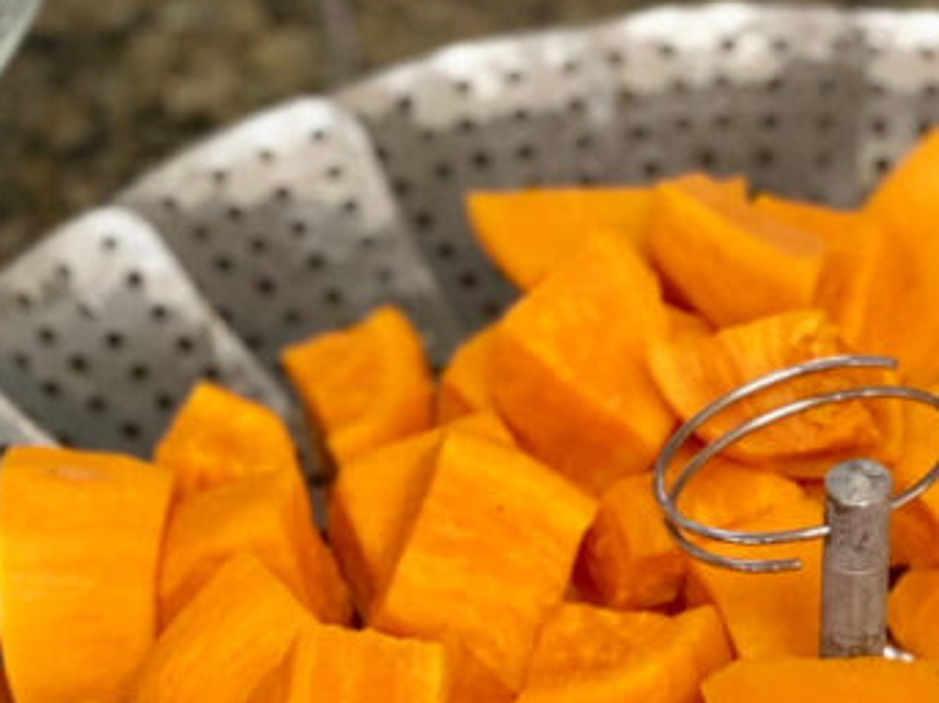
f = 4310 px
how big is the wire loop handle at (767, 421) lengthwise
Around 3.6 cm long.
